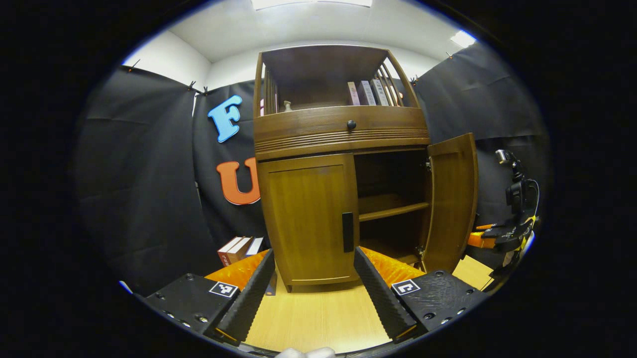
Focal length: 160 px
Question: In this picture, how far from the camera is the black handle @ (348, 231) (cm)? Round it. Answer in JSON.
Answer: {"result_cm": 42}

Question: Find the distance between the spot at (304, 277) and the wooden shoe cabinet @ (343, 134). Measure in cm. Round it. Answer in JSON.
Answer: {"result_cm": 54}

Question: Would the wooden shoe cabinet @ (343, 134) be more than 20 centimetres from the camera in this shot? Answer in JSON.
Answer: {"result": true}

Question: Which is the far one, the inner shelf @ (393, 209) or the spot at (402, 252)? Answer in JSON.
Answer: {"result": "spot at (402, 252)"}

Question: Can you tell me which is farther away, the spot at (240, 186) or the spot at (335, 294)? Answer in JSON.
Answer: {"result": "spot at (240, 186)"}

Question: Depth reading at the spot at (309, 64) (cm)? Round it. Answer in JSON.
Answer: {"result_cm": 54}

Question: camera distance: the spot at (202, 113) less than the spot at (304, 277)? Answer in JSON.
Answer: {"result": false}

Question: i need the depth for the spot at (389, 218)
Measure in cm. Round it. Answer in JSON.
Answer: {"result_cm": 75}

